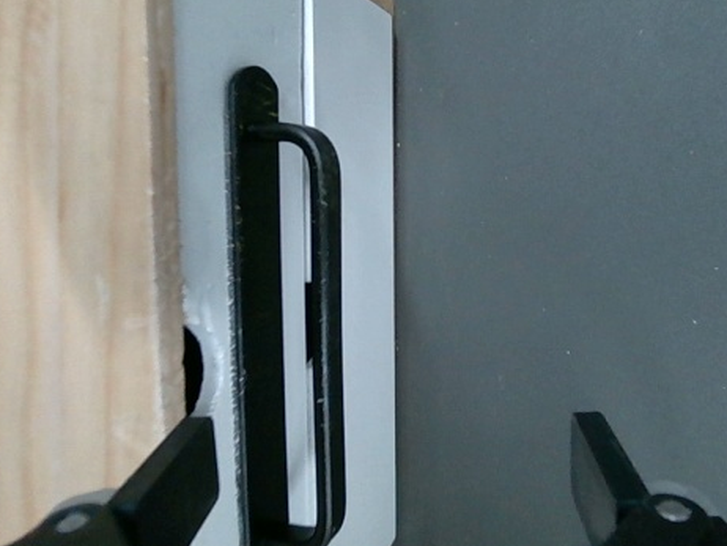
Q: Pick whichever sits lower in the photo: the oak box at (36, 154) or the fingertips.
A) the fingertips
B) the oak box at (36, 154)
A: A) the fingertips
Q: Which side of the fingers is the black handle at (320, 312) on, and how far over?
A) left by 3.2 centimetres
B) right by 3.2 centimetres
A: A) left by 3.2 centimetres
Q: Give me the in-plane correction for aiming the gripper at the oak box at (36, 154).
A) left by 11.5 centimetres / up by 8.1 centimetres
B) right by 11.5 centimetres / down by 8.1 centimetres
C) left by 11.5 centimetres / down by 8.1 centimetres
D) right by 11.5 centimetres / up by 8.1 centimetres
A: A) left by 11.5 centimetres / up by 8.1 centimetres
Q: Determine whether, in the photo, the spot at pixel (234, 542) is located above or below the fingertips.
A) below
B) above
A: A) below
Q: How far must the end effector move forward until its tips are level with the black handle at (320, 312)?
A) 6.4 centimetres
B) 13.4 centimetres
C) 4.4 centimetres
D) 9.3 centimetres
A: A) 6.4 centimetres
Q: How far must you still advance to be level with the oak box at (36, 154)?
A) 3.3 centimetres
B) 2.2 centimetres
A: A) 3.3 centimetres
